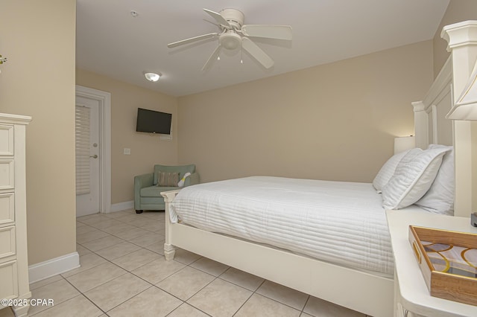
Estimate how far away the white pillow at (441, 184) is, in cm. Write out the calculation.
Endpoints: (445, 146), (433, 212)
True span ≈ 35.7 cm
Span in the image = √((445 - 433)² + (212 - 146)²) = 67 px
Focal length ≈ 210 px
Depth = focal length × true span / span in the image = 210 × 35.7 / 67 = 111.9 cm
